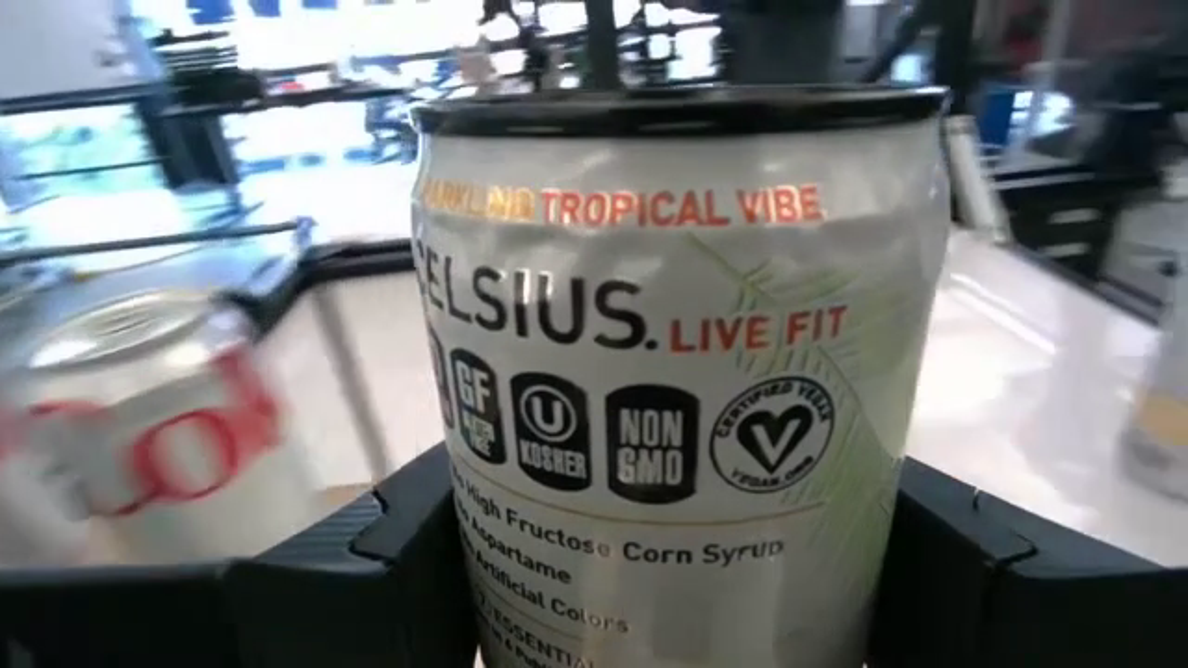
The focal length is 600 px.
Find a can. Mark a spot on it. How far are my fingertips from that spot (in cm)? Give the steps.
Where the fingertips would meet: pixel (656, 445), depth ~ 11.0 cm
Can: pixel (678, 240), depth ~ 4.9 cm
Ahead = object depth - fingertip depth = 4.9 - 11.0 = -6.1 cm
Right of the fingertips ~ -0.4 cm
Down from the fingertips ~ -2.7 cm
Distance = sqrt(ahead**2 + right**2 + down**2) = sqrt((-6.1)**2 + (-0.4)**2 + (-2.7)**2) = 6.7 cm
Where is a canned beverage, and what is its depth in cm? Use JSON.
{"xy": [145, 386], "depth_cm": 17.9}
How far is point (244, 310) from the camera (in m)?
0.57
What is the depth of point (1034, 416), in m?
0.38
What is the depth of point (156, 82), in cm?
348.6
